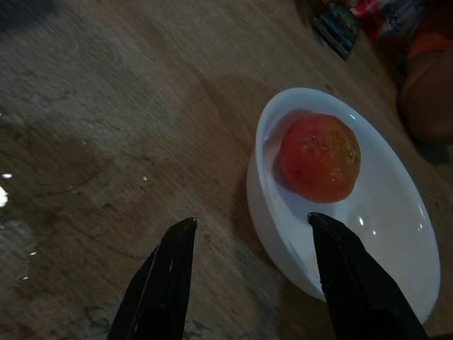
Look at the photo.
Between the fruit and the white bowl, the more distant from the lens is the white bowl.
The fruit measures 0.053 m across.
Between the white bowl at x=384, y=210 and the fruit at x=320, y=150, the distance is 0.088 m.
